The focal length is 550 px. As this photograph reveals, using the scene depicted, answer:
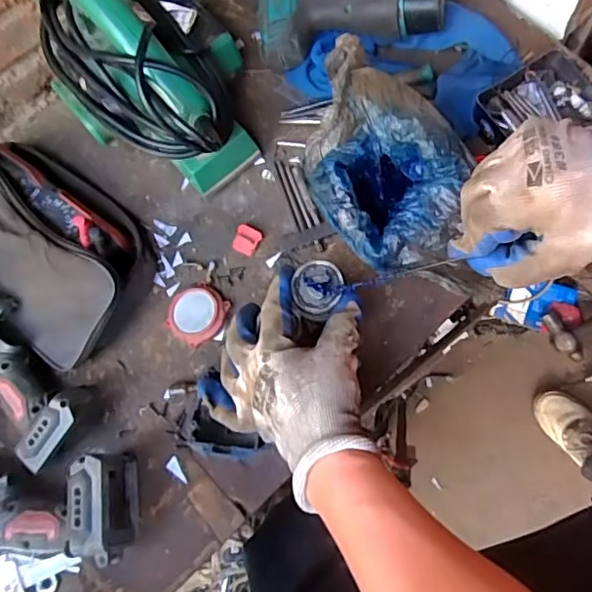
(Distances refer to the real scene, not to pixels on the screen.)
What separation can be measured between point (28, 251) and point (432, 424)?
1060 mm

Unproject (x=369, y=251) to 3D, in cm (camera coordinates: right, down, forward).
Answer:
(6.0, -3.7, 44.4)

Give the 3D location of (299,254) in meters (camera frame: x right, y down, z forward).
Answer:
(0.005, -0.043, 0.553)

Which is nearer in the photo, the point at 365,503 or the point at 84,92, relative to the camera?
the point at 365,503

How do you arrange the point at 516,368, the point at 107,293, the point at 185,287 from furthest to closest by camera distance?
the point at 516,368 > the point at 185,287 > the point at 107,293

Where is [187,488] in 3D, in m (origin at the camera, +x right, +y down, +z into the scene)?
(-0.093, 0.168, 0.512)

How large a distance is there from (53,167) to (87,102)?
8.4 cm

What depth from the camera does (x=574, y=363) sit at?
131.9cm

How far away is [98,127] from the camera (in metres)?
0.55

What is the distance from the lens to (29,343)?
53.8cm

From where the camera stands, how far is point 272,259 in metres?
0.56

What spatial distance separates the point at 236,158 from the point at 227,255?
0.326ft

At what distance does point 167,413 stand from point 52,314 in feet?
0.44

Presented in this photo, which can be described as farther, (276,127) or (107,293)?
(276,127)

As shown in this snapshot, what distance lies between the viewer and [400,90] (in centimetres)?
45.8

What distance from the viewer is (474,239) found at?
0.34m

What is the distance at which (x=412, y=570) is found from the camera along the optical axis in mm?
307

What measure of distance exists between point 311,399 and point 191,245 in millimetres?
256

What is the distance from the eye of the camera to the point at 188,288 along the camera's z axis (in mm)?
554

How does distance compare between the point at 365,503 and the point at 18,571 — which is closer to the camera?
the point at 365,503

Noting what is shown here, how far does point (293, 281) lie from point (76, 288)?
0.633 feet

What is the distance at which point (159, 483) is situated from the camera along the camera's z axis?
1.691ft

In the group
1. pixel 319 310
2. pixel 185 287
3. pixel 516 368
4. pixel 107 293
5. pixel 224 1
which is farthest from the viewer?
pixel 516 368
